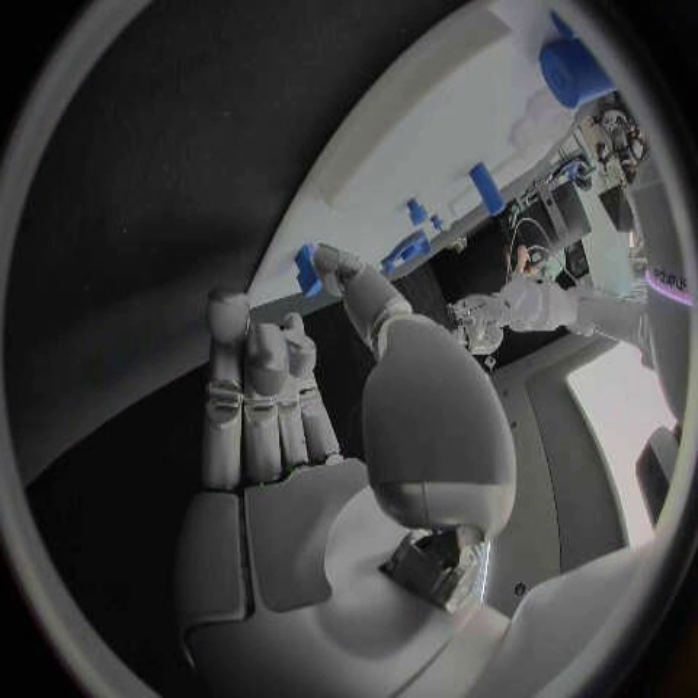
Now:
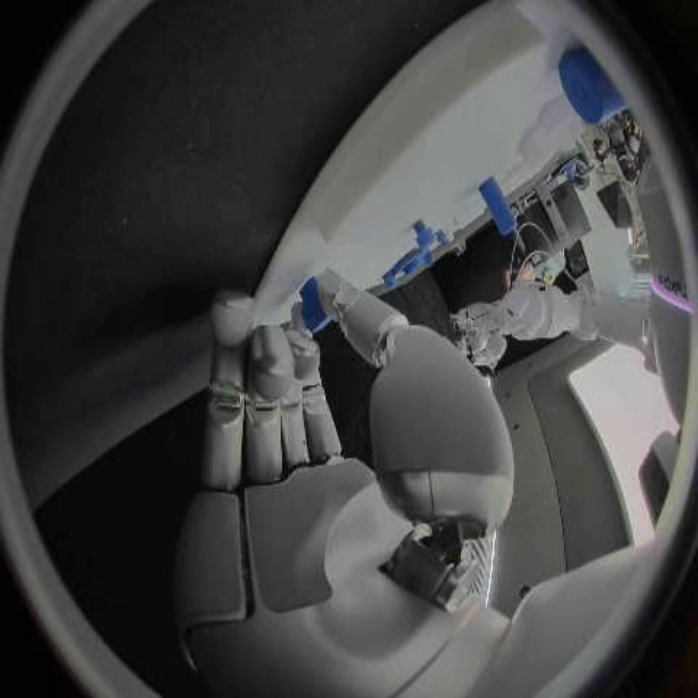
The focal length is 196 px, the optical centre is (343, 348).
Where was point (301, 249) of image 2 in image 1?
[303, 220]
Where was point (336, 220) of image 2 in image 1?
[335, 190]
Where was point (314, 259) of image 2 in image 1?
[316, 233]
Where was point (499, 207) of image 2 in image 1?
[489, 190]
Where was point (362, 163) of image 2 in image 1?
[358, 141]
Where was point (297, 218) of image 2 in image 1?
[300, 190]
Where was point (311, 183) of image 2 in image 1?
[314, 160]
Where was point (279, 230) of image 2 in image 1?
[284, 201]
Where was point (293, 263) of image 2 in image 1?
[295, 234]
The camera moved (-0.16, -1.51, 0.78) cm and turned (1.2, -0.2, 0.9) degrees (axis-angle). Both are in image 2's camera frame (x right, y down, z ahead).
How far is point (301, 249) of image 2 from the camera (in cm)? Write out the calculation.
Match in image 1: (303, 220)
Lens distortion: too large to triangulate
Depth ≈ 9.6 cm
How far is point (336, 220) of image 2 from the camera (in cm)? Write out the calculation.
Match in image 1: (335, 190)
Lens distortion: too large to triangulate
Depth ≈ 7.1 cm
